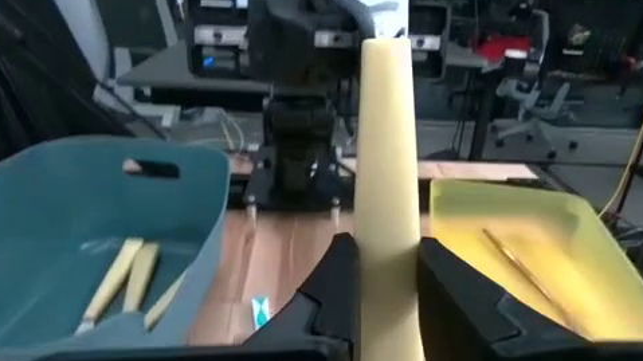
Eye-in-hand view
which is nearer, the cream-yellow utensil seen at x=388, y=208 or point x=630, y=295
The cream-yellow utensil seen at x=388, y=208
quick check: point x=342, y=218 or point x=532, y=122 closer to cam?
Point x=342, y=218
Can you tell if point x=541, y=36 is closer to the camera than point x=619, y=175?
Yes
